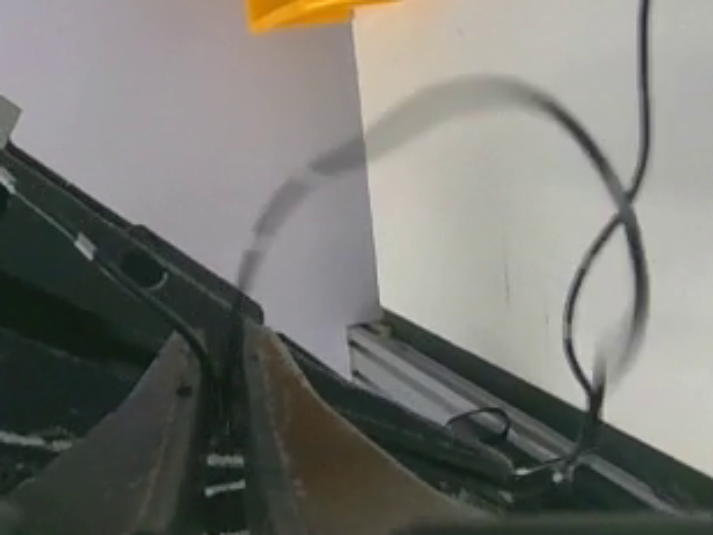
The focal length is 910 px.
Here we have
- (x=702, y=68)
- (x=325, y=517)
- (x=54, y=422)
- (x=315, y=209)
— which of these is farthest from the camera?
(x=315, y=209)

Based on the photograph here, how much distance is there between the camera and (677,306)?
442 millimetres

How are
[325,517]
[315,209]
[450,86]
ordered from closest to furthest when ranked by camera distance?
[325,517]
[450,86]
[315,209]

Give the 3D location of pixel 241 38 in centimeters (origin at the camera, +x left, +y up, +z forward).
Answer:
(10.1, 20.0, 77.5)

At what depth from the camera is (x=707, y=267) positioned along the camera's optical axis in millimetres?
420

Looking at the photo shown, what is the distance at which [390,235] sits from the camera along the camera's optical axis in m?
0.748

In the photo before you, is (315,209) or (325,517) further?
(315,209)

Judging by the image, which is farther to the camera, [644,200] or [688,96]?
[644,200]

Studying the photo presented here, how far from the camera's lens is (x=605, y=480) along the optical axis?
0.521m

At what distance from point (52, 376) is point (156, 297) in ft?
0.083

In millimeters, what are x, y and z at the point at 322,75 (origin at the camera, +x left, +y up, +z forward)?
(32, 172, 808)

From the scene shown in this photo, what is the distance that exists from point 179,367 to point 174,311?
0.058 m

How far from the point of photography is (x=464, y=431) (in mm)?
645

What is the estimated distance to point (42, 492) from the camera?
7.9 centimetres

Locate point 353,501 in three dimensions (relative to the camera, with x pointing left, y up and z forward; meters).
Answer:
(0.001, -0.020, 0.079)

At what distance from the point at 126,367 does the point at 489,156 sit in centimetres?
42.9

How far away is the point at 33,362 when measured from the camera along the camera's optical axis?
0.166 meters

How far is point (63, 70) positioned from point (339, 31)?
0.245 meters

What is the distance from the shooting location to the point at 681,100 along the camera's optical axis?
414 millimetres

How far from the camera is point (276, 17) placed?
26.05 inches

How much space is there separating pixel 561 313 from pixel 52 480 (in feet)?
1.549

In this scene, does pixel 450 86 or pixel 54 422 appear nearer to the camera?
pixel 54 422
